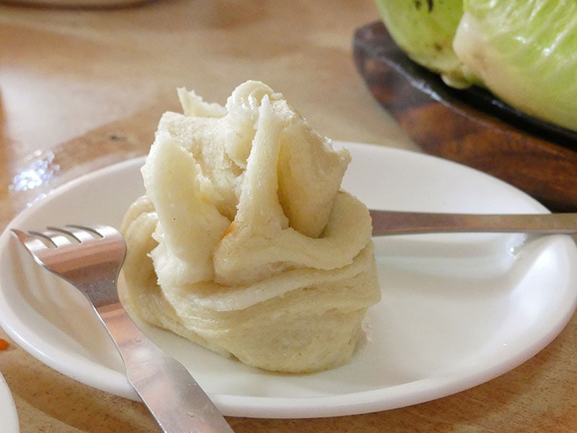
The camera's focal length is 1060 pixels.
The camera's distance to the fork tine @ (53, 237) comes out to 0.28 meters.
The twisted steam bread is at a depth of 0.25 meters.
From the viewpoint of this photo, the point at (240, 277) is 0.26 meters away.
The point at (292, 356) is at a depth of 0.26 meters.
